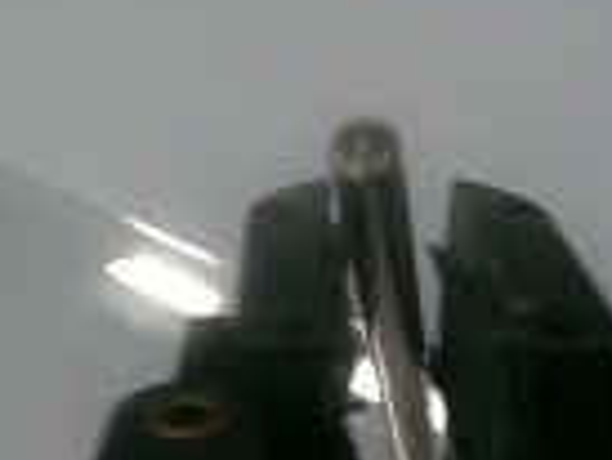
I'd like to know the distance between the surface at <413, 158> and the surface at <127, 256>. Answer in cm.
About 5.2 centimeters apart.

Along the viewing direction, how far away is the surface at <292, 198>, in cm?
Looks like 10.7 centimeters.

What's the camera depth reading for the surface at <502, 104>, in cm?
17.3 centimeters.

